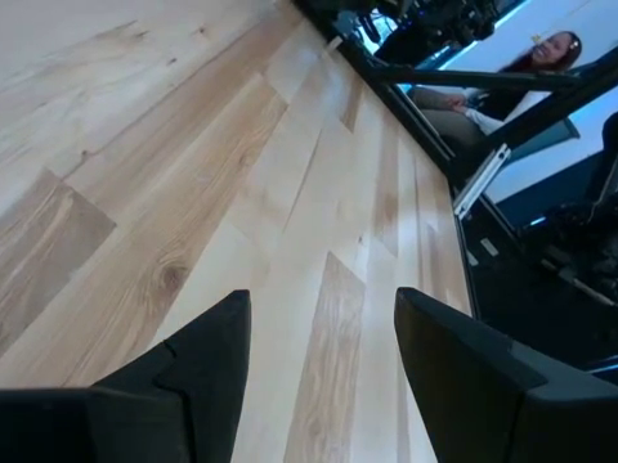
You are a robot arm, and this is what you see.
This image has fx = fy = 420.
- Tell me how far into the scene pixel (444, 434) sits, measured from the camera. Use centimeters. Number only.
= 8.2
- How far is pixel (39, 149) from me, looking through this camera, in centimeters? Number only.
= 18.7
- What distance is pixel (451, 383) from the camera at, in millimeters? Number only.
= 79
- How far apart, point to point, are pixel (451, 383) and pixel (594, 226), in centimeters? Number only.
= 88.0
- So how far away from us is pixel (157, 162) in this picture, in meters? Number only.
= 0.241
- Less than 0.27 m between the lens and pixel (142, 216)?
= Yep.
